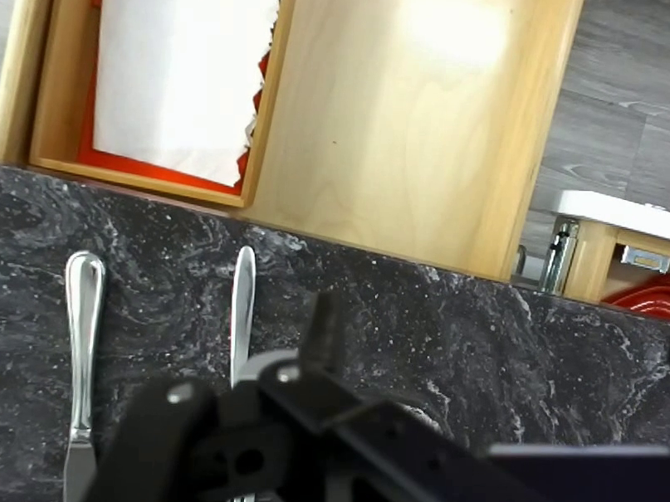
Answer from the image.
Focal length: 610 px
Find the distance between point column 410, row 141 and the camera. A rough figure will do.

I'd estimate 53 centimeters.

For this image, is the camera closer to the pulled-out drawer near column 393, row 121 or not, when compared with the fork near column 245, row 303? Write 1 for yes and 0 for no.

0

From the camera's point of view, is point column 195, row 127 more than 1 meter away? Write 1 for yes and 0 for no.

0

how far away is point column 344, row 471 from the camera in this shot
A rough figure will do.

I'd say 9 centimeters.

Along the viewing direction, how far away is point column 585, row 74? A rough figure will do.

Its depth is about 125 centimeters.

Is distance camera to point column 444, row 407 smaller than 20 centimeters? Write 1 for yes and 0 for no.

0

